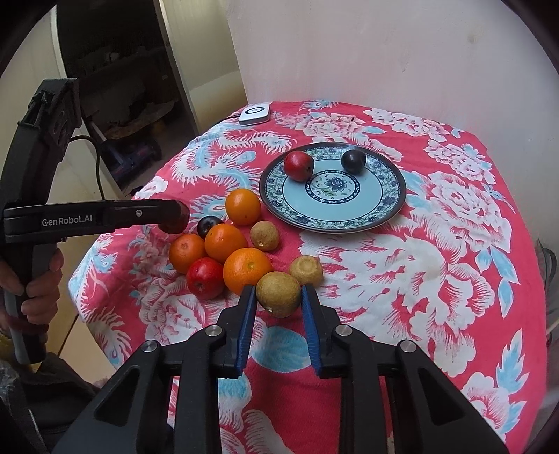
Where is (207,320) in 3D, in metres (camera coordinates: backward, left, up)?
(-0.142, 0.053, -0.063)

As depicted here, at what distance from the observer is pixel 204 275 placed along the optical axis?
0.141 meters

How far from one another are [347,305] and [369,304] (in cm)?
1.5

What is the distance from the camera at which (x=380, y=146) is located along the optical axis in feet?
0.856

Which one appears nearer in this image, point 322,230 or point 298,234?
point 322,230

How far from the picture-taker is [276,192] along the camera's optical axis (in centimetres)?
21.4

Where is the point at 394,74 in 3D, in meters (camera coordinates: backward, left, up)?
(-0.288, -0.223, 0.314)

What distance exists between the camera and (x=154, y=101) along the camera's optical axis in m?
2.369

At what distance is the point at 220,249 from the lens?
0.502ft

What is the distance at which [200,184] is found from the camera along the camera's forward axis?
0.261m

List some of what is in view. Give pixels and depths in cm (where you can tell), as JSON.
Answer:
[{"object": "bright red fruit", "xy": [205, 278], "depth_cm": 14.1}, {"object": "tan round fruit", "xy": [278, 295], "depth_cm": 11.4}, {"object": "blue-patterned plate", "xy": [335, 199], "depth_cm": 19.8}, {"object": "dark plum", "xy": [209, 225]}]

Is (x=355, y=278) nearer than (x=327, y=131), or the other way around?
(x=355, y=278)

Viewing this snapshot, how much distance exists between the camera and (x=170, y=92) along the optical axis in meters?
2.192

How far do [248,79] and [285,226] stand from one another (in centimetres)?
44.7

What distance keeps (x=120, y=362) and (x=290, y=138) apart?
0.354 m

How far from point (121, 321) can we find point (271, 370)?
146 mm

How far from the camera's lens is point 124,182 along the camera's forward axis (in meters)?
1.408

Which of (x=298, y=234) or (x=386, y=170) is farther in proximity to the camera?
(x=386, y=170)
